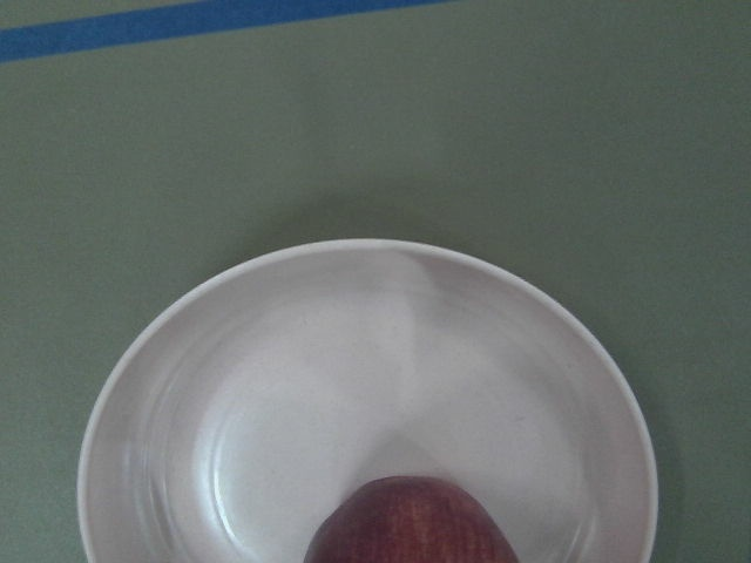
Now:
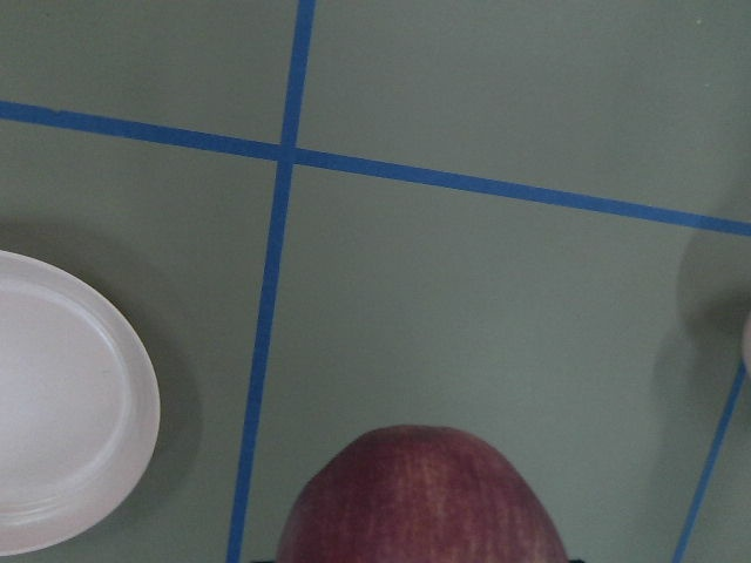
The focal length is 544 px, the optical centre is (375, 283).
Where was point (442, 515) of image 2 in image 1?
moved
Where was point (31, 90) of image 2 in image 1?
out of view
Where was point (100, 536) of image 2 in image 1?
out of view
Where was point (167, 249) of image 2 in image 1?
[587, 178]
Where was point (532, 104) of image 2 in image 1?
out of view
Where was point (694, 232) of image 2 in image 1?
out of view
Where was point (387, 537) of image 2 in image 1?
moved
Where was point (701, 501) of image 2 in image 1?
out of view
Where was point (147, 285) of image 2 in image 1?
[561, 252]
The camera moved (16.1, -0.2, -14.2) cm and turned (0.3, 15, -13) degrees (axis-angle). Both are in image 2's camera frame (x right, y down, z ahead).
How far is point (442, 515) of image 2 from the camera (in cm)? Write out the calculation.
In image 1: it moved, so can't triangulate
Depth ≈ 16.0 cm
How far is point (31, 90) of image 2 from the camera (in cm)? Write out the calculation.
In image 1: out of view, so can't triangulate
Depth ≈ 31.1 cm
